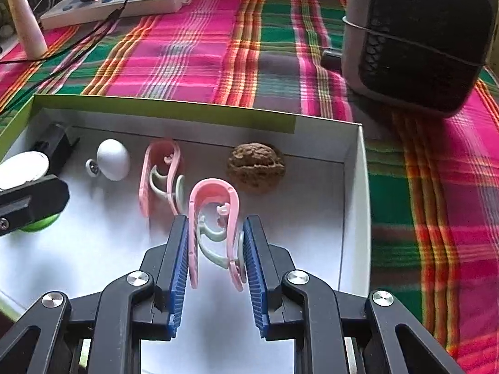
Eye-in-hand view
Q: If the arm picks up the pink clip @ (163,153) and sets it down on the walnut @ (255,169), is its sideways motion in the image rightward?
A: yes
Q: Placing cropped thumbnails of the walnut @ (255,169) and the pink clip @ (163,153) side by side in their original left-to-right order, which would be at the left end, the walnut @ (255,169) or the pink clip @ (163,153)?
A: the pink clip
